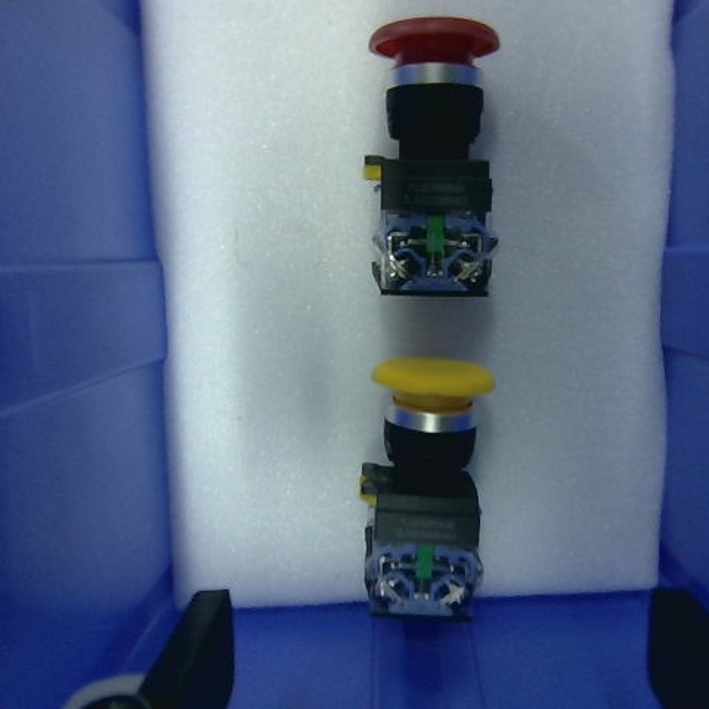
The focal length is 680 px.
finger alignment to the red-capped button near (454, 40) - 0.2 inches to the right, 5.6 inches up
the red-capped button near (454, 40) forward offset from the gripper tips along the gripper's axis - 1.8 inches
